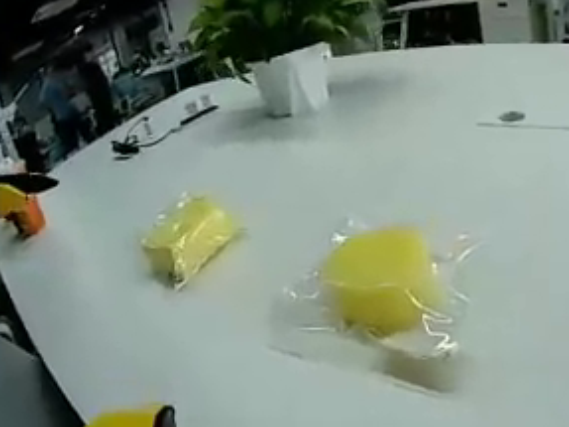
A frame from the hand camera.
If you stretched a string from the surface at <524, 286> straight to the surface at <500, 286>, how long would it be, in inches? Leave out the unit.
0.7
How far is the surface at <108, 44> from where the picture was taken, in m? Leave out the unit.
5.682
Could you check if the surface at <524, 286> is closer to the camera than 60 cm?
Yes.
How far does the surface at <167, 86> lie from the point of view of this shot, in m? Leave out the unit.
5.658
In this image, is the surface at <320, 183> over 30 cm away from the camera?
Yes.
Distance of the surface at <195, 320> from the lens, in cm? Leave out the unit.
37.4
